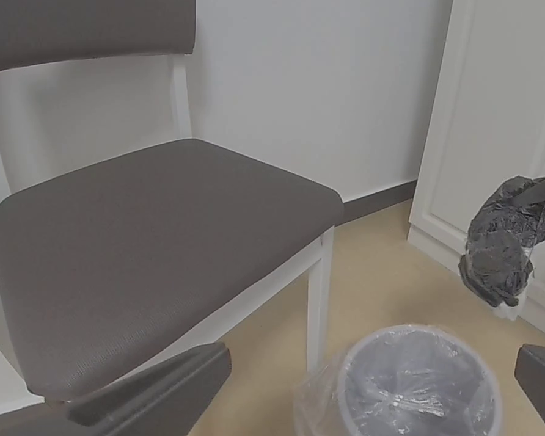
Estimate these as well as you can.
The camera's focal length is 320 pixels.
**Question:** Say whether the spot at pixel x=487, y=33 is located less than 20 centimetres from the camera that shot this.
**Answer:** no

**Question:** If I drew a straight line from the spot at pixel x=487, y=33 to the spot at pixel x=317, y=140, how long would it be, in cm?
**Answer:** Close to 55.7 centimetres.

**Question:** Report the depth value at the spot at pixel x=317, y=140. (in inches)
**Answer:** Estimated at 36.3 inches.

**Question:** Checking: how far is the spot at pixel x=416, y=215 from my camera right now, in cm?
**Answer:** I'd say 95.3 centimetres.

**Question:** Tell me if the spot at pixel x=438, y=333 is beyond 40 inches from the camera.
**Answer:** no

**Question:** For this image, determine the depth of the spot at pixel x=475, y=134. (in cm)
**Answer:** Roughly 67.9 centimetres from the viewpoint.

